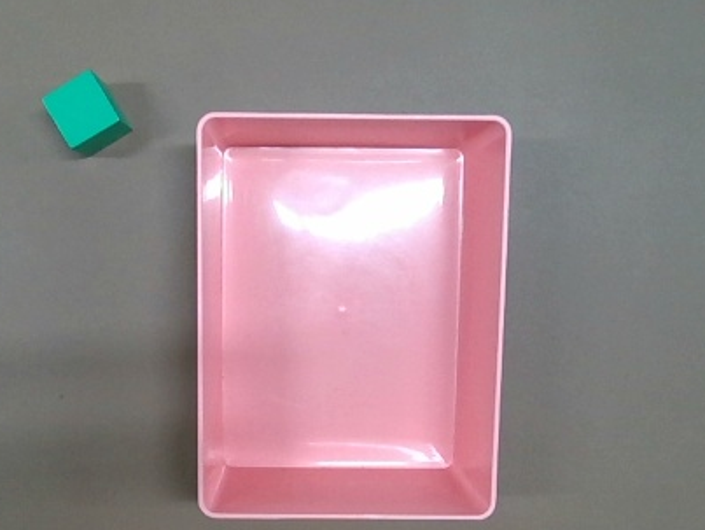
Are the camera and pixel (347, 462) less than 50 cm apart? Reply YES or NO. NO
How far into the scene is pixel (443, 217), counting from the camera? (Unit: cm) Roughly is fine. Reply in plain English. The depth of pixel (443, 217) is 64 cm.
How far away does pixel (453, 497) sit from the point where this was shot? (Unit: cm) Roughly is fine. Reply in plain English. Pixel (453, 497) sits 59 cm from the camera.
From the camera, how far is pixel (520, 97)? (Unit: cm) Roughly is fine. Reply in plain English. By my estimate, pixel (520, 97) is 64 cm from the camera.
Say the depth of pixel (410, 515). (Unit: cm) Roughly is fine. Reply in plain English. From where the picture was taken, pixel (410, 515) is about 56 cm away.
Measure how far pixel (443, 217) and pixel (453, 497) are from each other. (Unit: cm) Roughly is fine. Reply in plain English. A string stretched from pixel (443, 217) to pixel (453, 497) would measure 25 cm.
